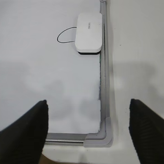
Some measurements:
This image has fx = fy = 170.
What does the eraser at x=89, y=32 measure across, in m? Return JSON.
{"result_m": 0.062}

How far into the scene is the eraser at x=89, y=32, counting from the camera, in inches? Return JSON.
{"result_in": 15.6}

